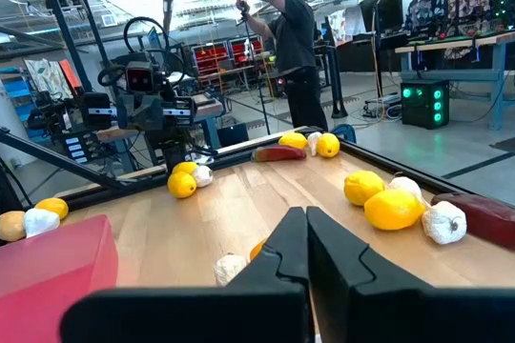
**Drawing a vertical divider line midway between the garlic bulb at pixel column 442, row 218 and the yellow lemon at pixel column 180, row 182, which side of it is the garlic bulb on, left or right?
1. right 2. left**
1

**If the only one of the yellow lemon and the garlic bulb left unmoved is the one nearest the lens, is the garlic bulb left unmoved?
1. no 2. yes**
2

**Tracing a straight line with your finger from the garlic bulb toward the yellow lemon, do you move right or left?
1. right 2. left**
2

